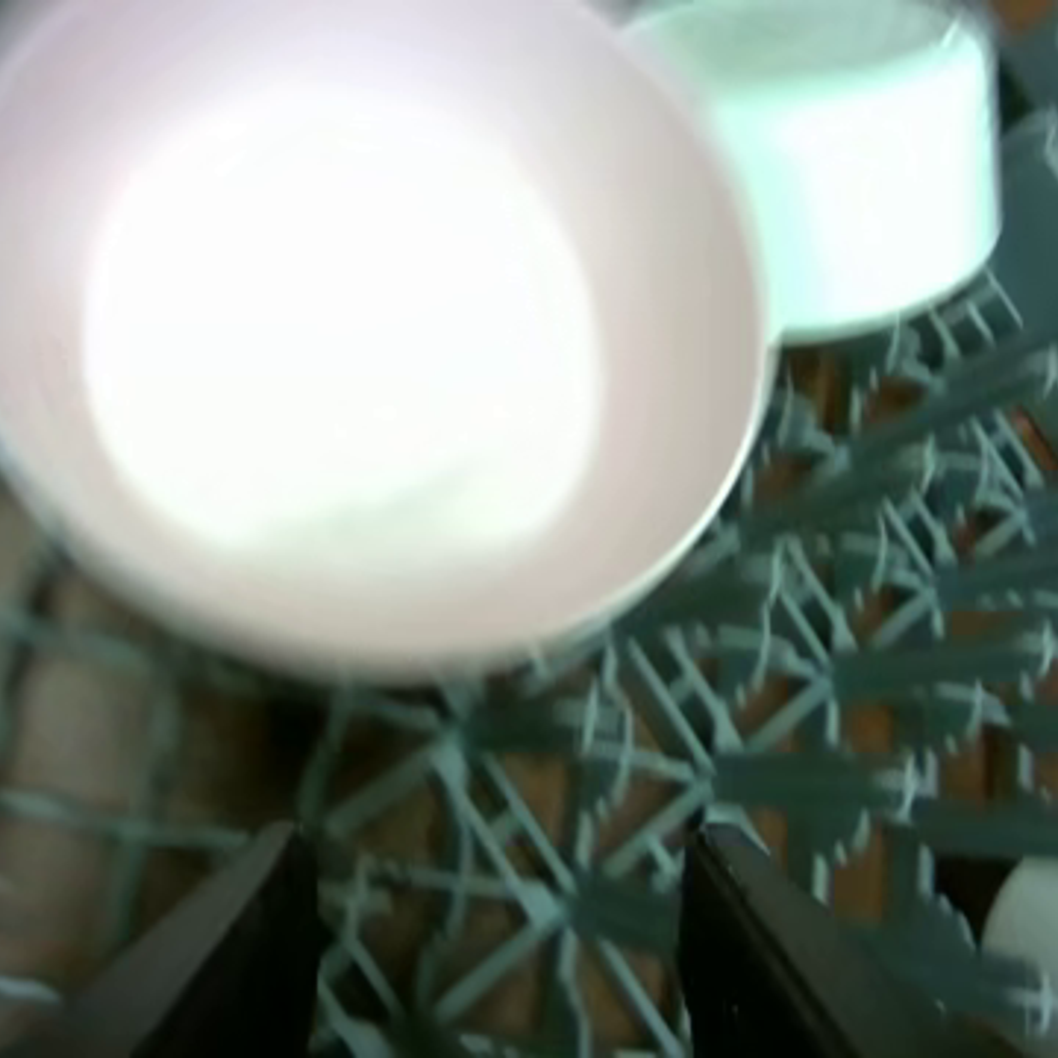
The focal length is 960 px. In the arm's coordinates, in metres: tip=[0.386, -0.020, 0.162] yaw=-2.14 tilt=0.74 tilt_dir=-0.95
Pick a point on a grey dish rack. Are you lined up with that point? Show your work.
Grey dish rack: pixel (1024, 562)
Going straight down, the gripper lands at: (298, 809)
Error right in the picture ≈ 0.195 m
Error up in the picture ≈ 0.067 m
Picture right, in the arm's axes = (cos(yaw), sin(yaw)) = (cos(-2.14), sin(-2.14)) = (-0.539, -0.842)
Picture up, in the arm's axes = (-sin(yaw), cos(yaw)) = (0.842, -0.539)
Move = error right × picture right + error up × picture up = 0.195 × (-0.539, -0.842) + 0.067 × (0.842, -0.539) = (-0.049, -0.200) m
Target = tip + move = (0.386, -0.020) + (-0.049, -0.200) = (0.337, -0.220) m
Distance to move = √((-0.049)² + (-0.200)²) = 0.206 m
Lined up (within 0.02 m)? 0.206 ≥ 0.02, so no
